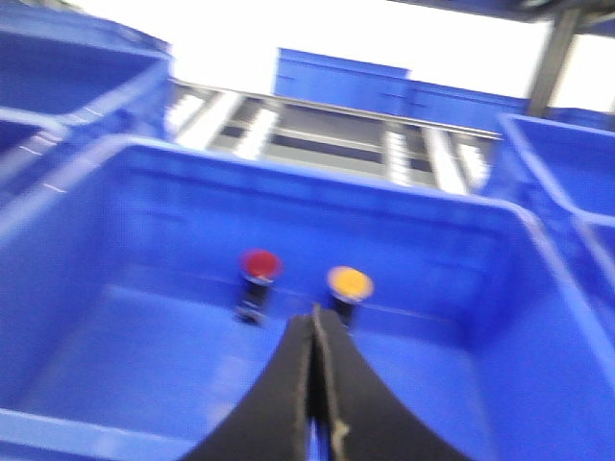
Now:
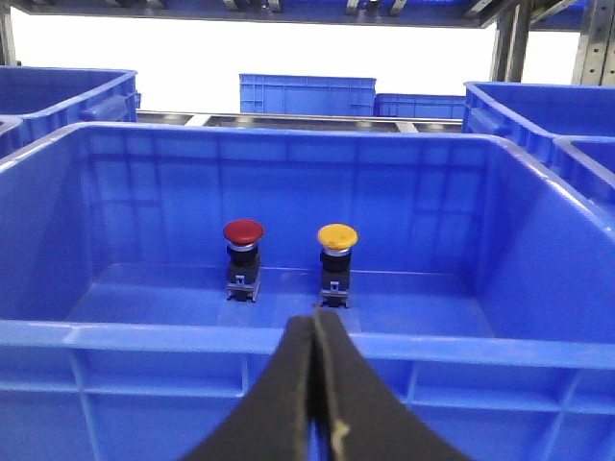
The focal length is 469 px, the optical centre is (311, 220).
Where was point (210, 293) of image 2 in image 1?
[220, 311]
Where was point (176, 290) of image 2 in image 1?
[192, 303]
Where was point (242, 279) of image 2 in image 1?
[255, 308]
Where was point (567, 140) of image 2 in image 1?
[590, 221]
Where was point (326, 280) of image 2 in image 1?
hidden
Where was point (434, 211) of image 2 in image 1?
[446, 265]
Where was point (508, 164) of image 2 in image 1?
[525, 244]
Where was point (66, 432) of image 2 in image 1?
out of view
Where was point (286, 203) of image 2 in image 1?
[306, 236]
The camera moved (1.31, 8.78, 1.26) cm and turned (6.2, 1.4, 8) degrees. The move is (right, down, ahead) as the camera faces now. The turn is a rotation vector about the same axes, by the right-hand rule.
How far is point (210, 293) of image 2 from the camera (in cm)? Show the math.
Same point in image 1: (220, 311)
Lens distortion: small
Without the rotation = (220, 311) rotated by (-6.2, -1.4, -8) degrees = (223, 379)
Parallax in y = 379 − 293 = 86 px
Pixels from centre = 379 − 220 = 159 px
Depth = (focal length × move down − pixels from centre × move ahead) ÷ parallax = (469 × 8.78 − 159 × 1.26) ÷ 86 = (4117.82 − 200.34) ÷ 86 = 3917.48 ÷ 86 = 45.6 cm
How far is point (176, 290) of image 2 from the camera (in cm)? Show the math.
Same point in image 1: (192, 303)
Lens distortion: small
Without the rotation = (192, 303) rotated by (-6.2, -1.4, -8) degrees = (193, 374)
Parallax in y = 374 − 290 = 84 px
Pixels from centre = 374 − 220 = 154 px
Depth = (focal length × move down − pixels from centre × move ahead) ÷ parallax = (469 × 8.78 − 154 × 1.26) ÷ 84 = (4117.82 − 194.04) ÷ 84 = 3923.78 ÷ 84 = 46.7 cm
